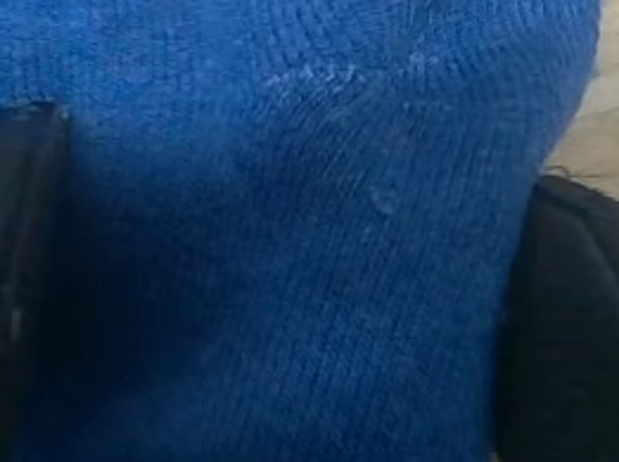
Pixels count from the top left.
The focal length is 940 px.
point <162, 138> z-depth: 3.6 inches.
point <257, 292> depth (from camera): 3.4 inches.
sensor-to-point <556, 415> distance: 3.2 inches.
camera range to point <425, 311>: 3.4 inches.
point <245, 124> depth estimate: 3.5 inches.
